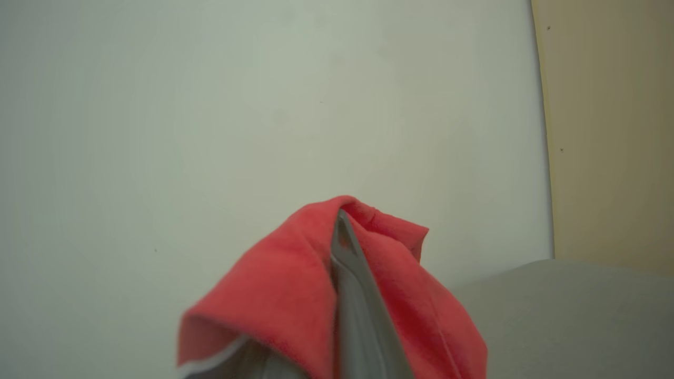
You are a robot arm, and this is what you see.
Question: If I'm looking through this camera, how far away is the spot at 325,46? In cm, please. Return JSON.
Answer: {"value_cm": 75.1}

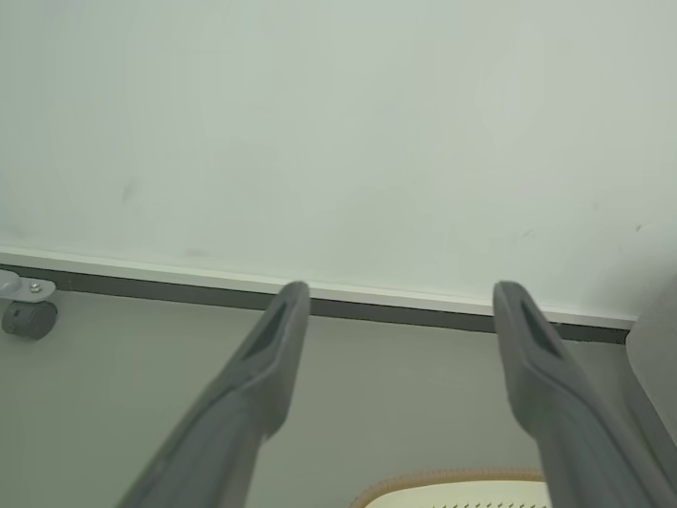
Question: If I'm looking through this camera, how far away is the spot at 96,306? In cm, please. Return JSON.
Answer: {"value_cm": 75.1}

